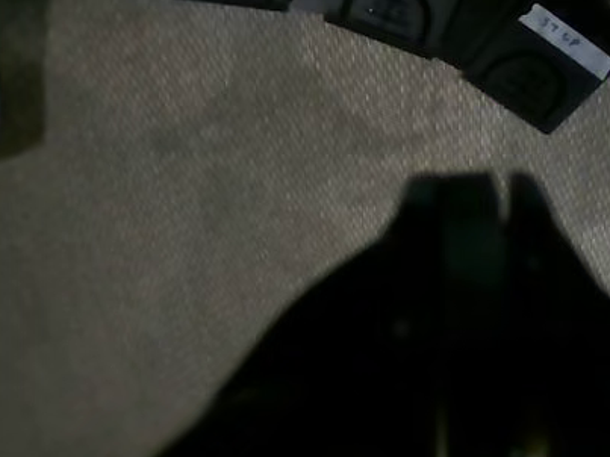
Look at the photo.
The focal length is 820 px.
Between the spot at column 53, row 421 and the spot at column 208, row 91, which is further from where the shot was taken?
The spot at column 53, row 421
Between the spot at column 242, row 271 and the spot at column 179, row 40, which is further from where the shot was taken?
The spot at column 242, row 271
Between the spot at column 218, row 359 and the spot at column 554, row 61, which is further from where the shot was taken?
The spot at column 218, row 359
